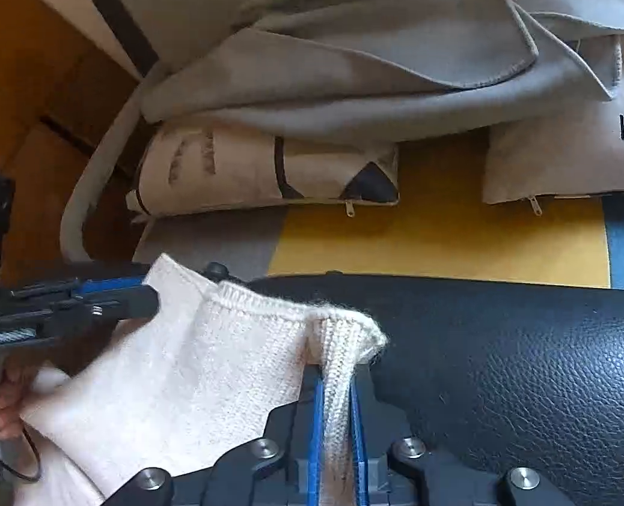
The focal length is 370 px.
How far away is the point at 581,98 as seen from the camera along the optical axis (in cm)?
20.2

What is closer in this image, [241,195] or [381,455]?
[381,455]

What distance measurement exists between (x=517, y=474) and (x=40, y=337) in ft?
0.652

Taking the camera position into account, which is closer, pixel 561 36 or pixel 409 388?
pixel 409 388

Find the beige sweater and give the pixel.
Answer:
[189, 385]

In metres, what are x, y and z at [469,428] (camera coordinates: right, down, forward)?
(0.049, 0.055, 0.100)

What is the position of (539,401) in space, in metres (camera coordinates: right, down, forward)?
(0.070, 0.045, 0.092)

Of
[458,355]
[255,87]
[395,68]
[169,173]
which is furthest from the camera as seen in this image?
[169,173]

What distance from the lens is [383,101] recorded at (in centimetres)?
32.2

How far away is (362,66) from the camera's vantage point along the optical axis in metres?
0.332

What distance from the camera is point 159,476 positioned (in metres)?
0.066

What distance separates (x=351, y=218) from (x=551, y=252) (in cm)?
22.2

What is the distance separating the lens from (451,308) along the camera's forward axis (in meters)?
0.131

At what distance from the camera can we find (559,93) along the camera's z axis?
21.2 centimetres

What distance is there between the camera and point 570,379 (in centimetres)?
9.1

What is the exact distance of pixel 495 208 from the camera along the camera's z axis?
326 mm

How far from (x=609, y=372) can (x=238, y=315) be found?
0.155m

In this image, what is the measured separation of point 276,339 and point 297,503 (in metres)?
0.091
